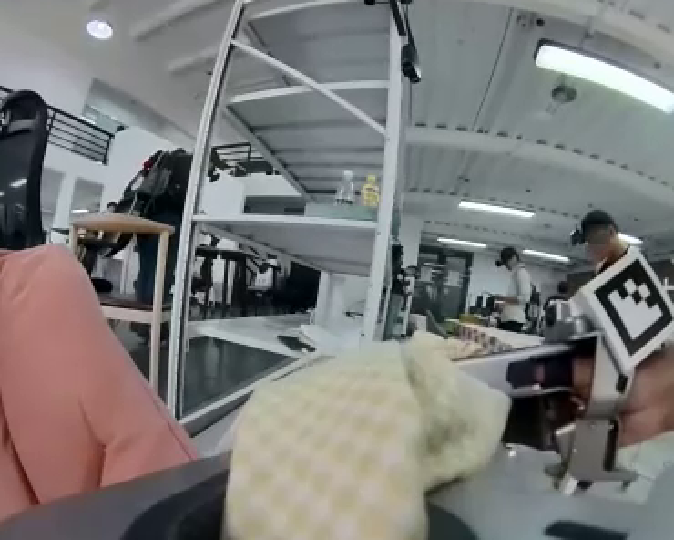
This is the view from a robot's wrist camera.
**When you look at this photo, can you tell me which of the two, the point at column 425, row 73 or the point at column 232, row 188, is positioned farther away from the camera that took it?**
The point at column 232, row 188.

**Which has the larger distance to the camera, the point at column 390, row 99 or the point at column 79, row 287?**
The point at column 390, row 99.

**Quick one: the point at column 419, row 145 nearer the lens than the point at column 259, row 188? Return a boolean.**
True

